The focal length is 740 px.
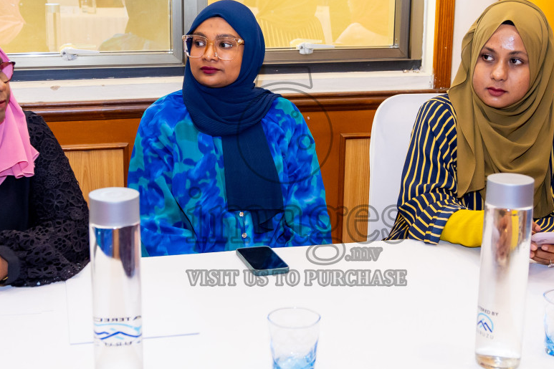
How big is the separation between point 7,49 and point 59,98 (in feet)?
0.83

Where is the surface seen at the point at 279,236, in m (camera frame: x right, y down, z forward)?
(0.01, 0.13, 1.91)

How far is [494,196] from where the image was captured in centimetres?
101

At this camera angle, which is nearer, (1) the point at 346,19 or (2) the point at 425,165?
(2) the point at 425,165

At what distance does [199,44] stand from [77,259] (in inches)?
30.8

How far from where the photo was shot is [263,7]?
283 centimetres

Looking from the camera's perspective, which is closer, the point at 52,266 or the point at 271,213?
the point at 52,266

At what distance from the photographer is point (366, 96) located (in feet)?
9.47

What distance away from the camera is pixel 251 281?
1.39m

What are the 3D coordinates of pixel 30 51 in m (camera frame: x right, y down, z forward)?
(-0.90, -0.49, 2.71)

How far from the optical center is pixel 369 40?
299 cm

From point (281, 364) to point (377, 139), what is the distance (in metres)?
1.04

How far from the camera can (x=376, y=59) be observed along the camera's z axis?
9.75 ft

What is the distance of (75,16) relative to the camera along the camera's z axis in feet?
8.90

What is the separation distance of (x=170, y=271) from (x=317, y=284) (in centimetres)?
28

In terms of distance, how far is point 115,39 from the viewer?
2771mm

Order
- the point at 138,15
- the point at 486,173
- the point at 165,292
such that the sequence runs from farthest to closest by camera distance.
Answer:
the point at 138,15
the point at 486,173
the point at 165,292

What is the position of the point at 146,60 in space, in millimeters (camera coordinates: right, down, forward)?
(-490, -467, 2785)

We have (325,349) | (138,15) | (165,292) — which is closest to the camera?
(325,349)

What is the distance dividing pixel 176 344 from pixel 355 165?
1.89 meters

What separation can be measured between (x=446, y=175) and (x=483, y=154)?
10cm

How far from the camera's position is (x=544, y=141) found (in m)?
1.76

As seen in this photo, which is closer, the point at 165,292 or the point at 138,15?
the point at 165,292
